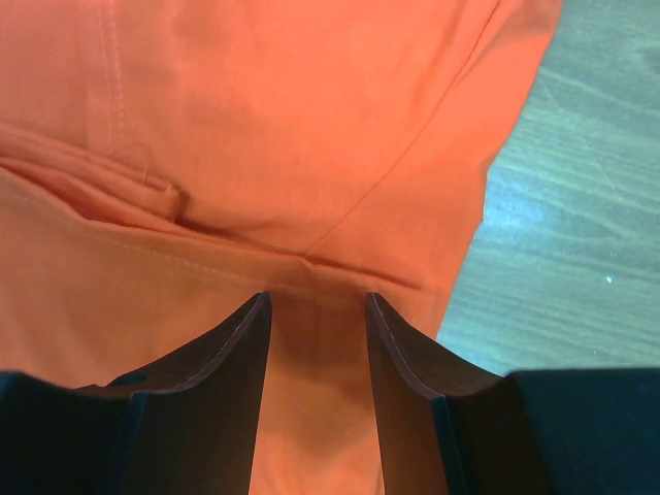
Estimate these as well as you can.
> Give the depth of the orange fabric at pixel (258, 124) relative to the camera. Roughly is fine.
165 millimetres.
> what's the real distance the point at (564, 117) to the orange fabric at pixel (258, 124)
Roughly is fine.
127 millimetres.
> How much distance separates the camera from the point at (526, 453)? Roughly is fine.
33 millimetres.
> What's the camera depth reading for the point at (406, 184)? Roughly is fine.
168 millimetres.
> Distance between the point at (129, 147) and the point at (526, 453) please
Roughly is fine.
181 millimetres.
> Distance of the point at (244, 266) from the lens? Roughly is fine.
174 millimetres.
